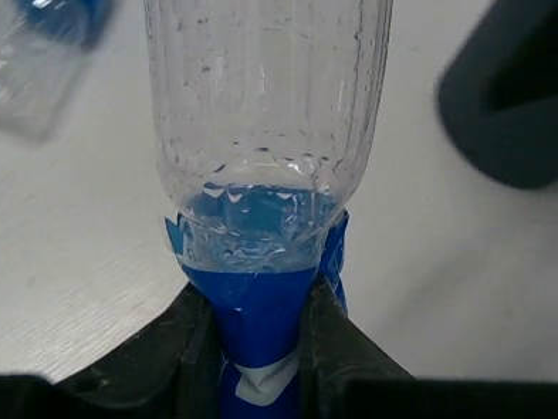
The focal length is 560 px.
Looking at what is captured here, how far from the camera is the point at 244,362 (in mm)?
110

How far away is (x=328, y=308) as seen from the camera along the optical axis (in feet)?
0.362

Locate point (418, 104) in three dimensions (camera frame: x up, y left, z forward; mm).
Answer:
(101, -134, 536)

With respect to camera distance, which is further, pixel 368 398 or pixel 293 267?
pixel 293 267

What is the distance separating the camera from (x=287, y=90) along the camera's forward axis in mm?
119

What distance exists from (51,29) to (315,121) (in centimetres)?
38.4

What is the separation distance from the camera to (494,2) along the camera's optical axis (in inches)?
17.79

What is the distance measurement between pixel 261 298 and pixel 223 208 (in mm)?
21

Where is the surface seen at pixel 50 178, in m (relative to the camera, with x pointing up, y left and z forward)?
(0.022, 0.163, 0.399)

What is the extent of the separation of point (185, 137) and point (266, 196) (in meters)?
0.022

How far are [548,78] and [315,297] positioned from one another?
16.0cm

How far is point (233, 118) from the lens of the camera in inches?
4.71

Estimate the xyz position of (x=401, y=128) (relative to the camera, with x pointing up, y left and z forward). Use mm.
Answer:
(75, -113, 517)

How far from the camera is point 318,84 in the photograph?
4.72 inches

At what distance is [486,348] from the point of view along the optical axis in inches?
17.19

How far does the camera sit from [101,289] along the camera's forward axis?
375 millimetres

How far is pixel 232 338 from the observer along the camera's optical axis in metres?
0.096

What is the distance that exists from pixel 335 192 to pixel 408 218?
359 mm

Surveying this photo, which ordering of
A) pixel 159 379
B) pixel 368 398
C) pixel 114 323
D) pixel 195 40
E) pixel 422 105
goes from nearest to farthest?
pixel 368 398 → pixel 159 379 → pixel 195 40 → pixel 114 323 → pixel 422 105

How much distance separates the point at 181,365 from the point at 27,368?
30.2cm

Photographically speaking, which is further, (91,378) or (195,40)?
(195,40)

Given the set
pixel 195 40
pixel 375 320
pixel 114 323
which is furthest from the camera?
pixel 375 320

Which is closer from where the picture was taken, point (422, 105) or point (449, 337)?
point (449, 337)
